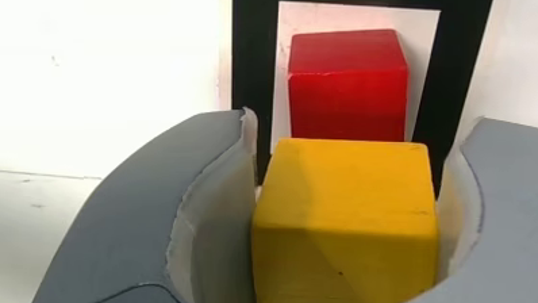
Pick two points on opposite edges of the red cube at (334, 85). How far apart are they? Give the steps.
Real size ~ 3.9 cm
Edge pixels: (288, 85), (408, 85)
Apparent size = 408 - 288 = 120 px
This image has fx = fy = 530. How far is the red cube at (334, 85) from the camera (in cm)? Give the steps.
Depth = focal length * real size / apparent size = 530 * 3.9 / 120 = 17.2 cm
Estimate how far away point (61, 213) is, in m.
0.272
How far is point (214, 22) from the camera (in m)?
0.209
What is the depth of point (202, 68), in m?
0.221
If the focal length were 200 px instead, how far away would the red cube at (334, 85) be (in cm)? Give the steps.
Depth = focal length * real size / apparent size = 200 * 3.9 / 120 = 6.5 cm
